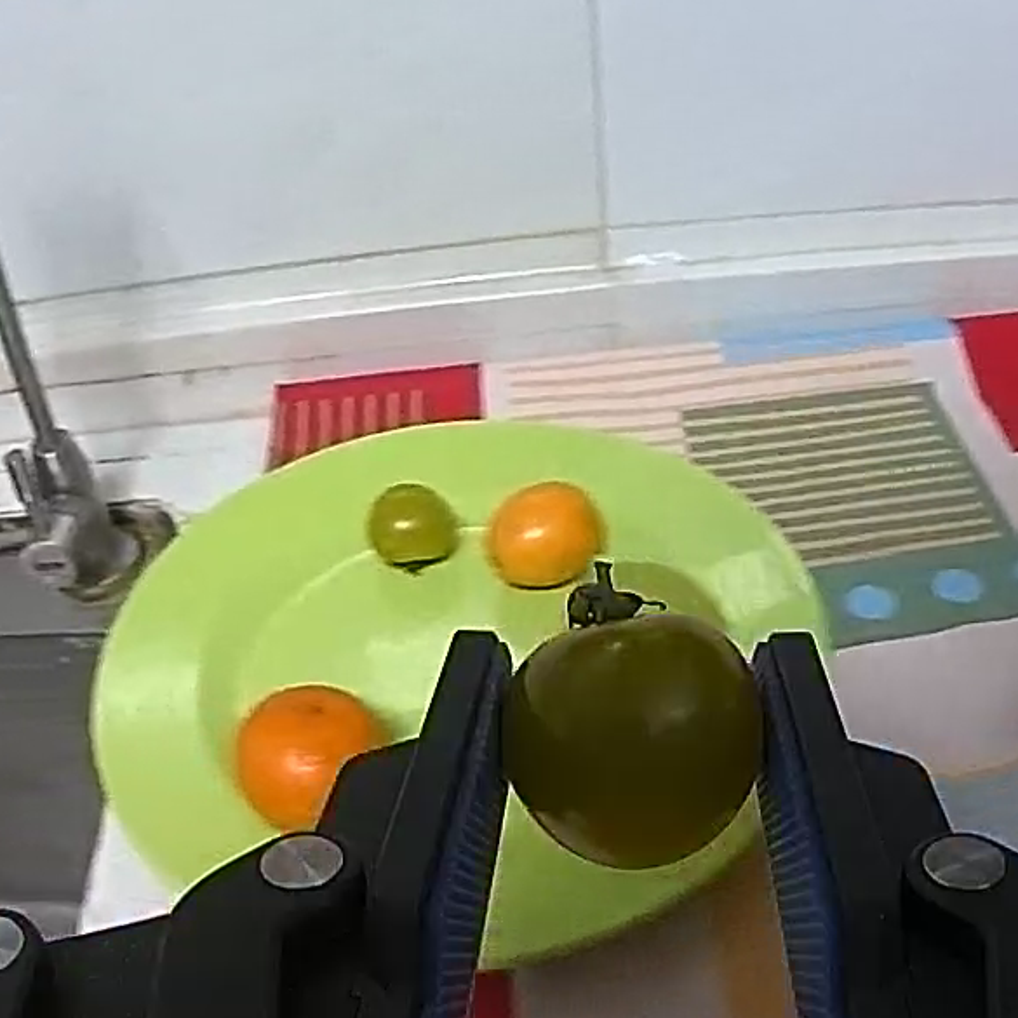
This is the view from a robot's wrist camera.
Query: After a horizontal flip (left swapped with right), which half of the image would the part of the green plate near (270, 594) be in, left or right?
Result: right
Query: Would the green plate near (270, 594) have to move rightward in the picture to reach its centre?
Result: yes
